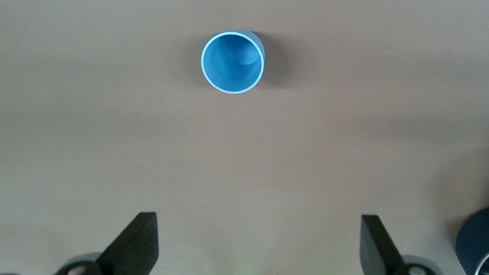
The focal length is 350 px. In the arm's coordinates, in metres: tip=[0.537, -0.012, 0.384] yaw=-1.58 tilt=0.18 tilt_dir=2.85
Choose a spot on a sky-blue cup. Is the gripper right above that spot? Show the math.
Sky-blue cup: at (234, 54)
Where the gripper would land: (287, 65)
Gap right in the picture: about -0.081 m
Gap up in the picture: about 0.017 m
Picture right, in the arm's axes = (cos(yaw), sin(yaw)) = (cos(-1.58), sin(-1.58)) = (-0.009, -1.000)
Picture up, in the arm's axes = (-sin(yaw), cos(yaw)) = (1.000, -0.009)
Move = gap right * picture right + gap up * picture up = -0.081 * (-0.009, -1.000) + 0.017 * (1.000, -0.009) = (0.018, 0.081) m
Goal = tip + move = (0.537, -0.012) + (0.018, 0.081) = (0.555, 0.069) m
Distance to move = sqrt(0.018^2 + 0.081^2) = 0.083 m
Lined up (within 0.02 m)? 0.083 >= 0.02, so no
